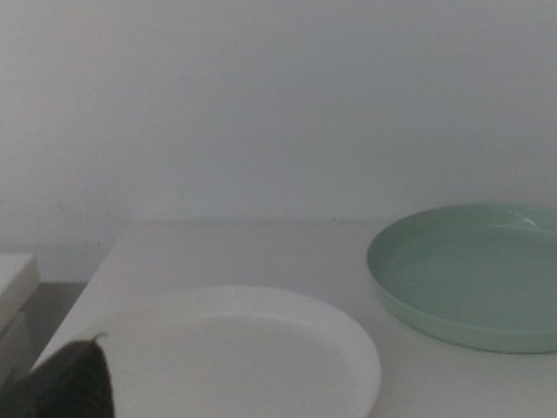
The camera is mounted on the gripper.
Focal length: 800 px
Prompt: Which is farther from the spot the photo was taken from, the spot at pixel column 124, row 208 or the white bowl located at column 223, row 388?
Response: The spot at pixel column 124, row 208

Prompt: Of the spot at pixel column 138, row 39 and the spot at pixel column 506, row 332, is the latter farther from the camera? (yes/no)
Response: No

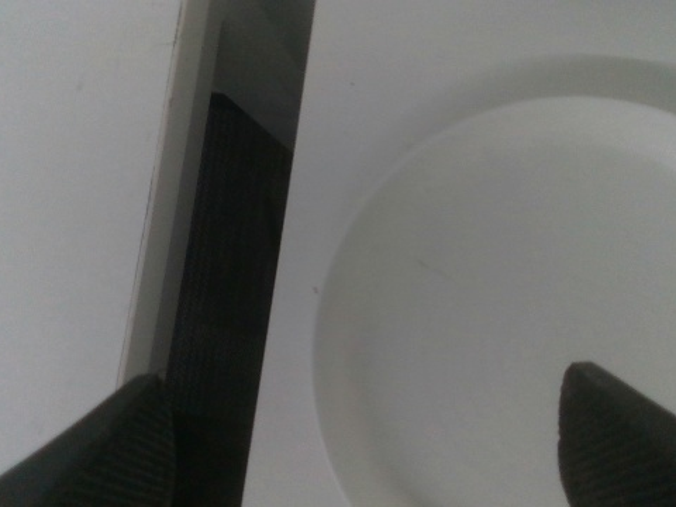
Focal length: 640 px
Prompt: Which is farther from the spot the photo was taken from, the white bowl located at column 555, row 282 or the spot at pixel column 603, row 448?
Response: The white bowl located at column 555, row 282

